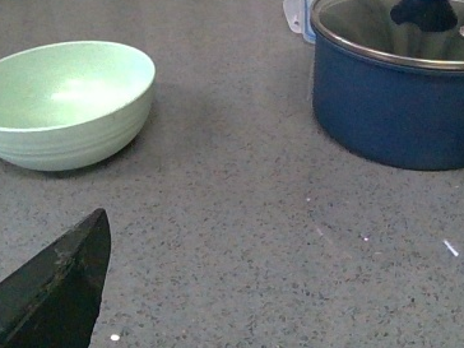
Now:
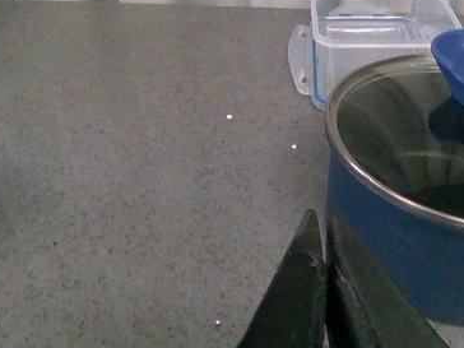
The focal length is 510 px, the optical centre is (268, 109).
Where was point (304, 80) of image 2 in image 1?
[296, 23]
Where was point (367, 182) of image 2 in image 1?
[340, 44]
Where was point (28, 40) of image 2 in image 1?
[57, 1]
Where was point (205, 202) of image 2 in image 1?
[214, 101]
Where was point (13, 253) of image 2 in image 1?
hidden
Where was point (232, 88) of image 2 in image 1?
[235, 32]
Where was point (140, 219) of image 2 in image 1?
[161, 111]
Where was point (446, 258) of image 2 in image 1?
[401, 99]
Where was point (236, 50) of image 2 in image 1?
[238, 7]
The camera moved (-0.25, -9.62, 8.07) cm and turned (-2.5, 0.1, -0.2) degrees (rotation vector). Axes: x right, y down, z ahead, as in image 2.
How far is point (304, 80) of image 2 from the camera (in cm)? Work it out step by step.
In image 1: (296, 23)
Lens distortion: small
Without the rotation = (296, 23) rotated by (2.5, -0.1, 0.2) degrees = (296, 0)
Shift in y = 0 - 80 = -80 px
Pixels from centre = 0 - 109 = -109 px
Depth = (focal length * move down - pixels from centre * move ahead) / shift = (510 * (-9.62) - (-109) * 8.07) / (-80) = (-4906.2 - (-879.63)) / (-80) = -4026.57 / (-80) = 50.3 cm
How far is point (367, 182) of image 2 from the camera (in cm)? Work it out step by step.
In image 1: (340, 44)
Lens distortion: small
Without the rotation = (340, 44) rotated by (2.5, -0.1, 0.2) degrees = (340, 22)
Shift in y = 22 - 182 = -160 px
Pixels from centre = 22 - 109 = -87 px
Depth = (focal length * move down - pixels from centre * move ahead) / shift = (510 * (-9.62) - (-87) * 8.07) / (-160) = (-4906.2 - (-702.09)) / (-160) = -4204.11 / (-160) = 26.3 cm
